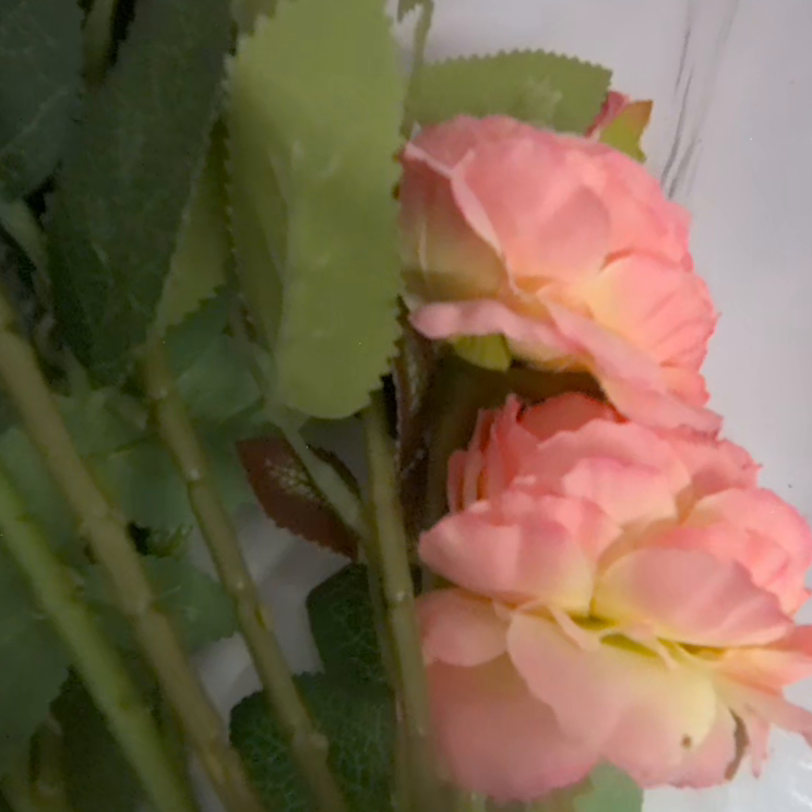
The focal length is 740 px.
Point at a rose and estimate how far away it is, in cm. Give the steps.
Position in the image: (615, 641)
Endpoints: (418, 607), (803, 576)
Size in pixels = sqrt((803 - 418)^2 + (607 - 576)^2) = 386 px
True size: about 5.3 cm
Depth = focal length * true size / size in pixels = 740 * 5.3 / 386 = 10.2 cm
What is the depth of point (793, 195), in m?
0.195
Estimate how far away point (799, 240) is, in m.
0.193
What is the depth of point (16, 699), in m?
0.098
